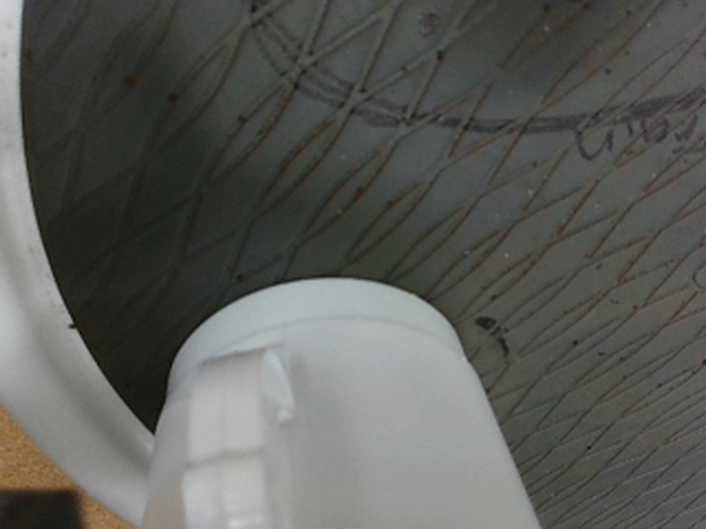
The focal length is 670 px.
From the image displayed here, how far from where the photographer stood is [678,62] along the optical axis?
0.355ft

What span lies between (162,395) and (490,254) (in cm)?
7.4

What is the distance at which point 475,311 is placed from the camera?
0.14 metres

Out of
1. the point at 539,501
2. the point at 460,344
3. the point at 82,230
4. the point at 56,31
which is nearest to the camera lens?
the point at 56,31

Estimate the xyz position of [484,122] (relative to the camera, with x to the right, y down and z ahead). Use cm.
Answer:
(2.0, -2.3, 11.1)

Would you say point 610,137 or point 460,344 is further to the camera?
point 460,344

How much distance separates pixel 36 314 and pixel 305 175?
2.12 inches

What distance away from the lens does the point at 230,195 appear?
113 mm

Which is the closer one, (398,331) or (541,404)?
(398,331)

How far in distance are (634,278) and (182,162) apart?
92mm

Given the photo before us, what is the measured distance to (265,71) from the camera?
0.10 metres

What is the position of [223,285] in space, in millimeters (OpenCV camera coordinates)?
(-26, 4, 126)

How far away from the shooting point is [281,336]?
0.390 ft

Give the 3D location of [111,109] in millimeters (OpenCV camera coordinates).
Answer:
(-38, -23, 101)

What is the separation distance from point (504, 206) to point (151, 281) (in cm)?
6.5

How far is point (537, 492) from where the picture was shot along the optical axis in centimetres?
19.0

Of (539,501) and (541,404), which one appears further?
(539,501)

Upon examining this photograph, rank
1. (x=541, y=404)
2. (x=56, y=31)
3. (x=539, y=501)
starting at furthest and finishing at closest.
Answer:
(x=539, y=501), (x=541, y=404), (x=56, y=31)

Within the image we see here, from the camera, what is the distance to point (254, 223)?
0.12 meters

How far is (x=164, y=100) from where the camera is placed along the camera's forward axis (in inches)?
3.97

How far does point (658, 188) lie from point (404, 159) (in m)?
0.05

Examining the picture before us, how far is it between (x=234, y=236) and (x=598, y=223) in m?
0.07

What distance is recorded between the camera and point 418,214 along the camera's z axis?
121 mm
